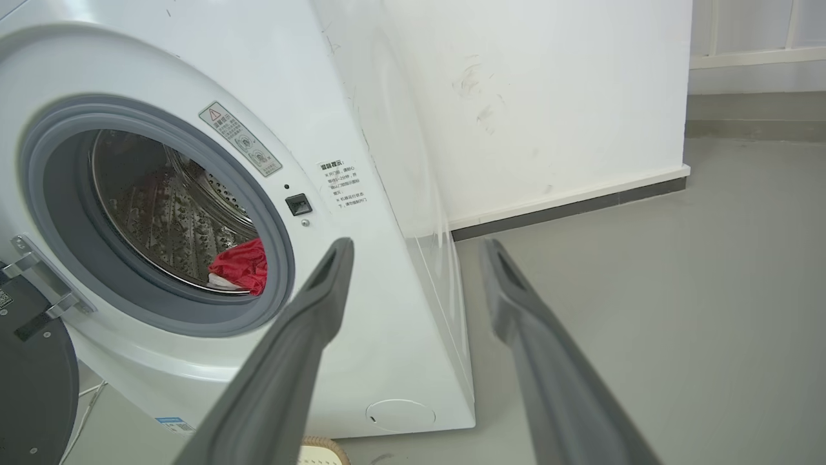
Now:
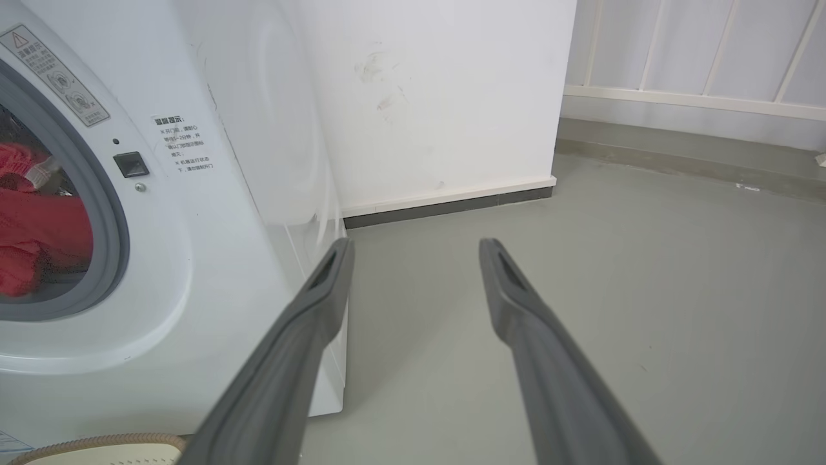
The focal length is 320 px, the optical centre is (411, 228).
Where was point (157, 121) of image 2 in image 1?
[322, 167]
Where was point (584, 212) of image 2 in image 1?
[732, 203]
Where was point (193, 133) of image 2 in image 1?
[351, 173]
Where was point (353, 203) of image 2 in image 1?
[458, 216]
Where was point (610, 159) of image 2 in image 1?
[757, 136]
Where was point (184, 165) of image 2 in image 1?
[344, 201]
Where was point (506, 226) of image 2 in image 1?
[631, 226]
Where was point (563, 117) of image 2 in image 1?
[690, 95]
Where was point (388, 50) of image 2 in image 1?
[485, 61]
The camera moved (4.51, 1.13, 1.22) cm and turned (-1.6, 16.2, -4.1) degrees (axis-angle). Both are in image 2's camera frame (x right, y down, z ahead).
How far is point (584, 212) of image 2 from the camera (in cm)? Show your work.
In image 1: (732, 203)
Lens distortion: too large to triangulate
Estimated depth ≈ 97.9 cm
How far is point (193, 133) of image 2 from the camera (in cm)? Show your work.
In image 1: (351, 173)
Lens distortion: small
With the camera's turn undone = (351, 173) rotated by (1.6, -16.2, 4.1) degrees = (254, 150)
Disparity in x = 254 − 193 = 61 px
Pixels from centre = 254 − 411 = -157 px
Depth = (focal length × move right − pixels from centre × move ahead) / disparity = (320 × 4.51 − (-157) × 1.22) / 61 = (1443.2 − (-191.54)) / 61 = 1634.74 / 61 = 26.8 cm
